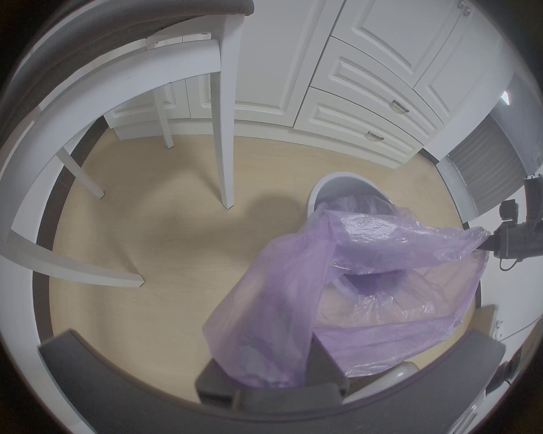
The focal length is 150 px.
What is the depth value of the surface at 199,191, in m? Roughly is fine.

About 0.43 meters.

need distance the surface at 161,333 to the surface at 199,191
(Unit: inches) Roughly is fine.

About 16 inches.

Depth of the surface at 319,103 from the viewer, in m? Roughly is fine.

About 0.43 meters.

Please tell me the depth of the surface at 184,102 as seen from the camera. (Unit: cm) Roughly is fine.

About 38 centimeters.

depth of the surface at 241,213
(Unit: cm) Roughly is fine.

About 43 centimeters.

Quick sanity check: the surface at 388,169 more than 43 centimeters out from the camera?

Yes.

